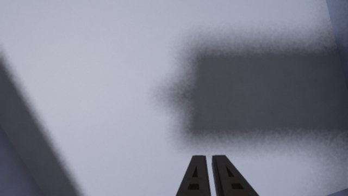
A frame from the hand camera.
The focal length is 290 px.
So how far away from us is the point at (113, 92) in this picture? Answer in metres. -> Approximately 0.153 m.
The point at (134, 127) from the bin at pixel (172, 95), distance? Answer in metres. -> Approximately 0.027 m.
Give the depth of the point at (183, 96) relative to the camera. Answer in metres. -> Approximately 0.154 m.
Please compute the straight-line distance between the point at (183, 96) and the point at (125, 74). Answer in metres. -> Approximately 0.033 m.
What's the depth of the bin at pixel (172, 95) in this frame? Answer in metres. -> Approximately 0.154 m.
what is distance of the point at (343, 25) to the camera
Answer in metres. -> Approximately 0.135 m.
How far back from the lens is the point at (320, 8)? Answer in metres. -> Approximately 0.143 m.
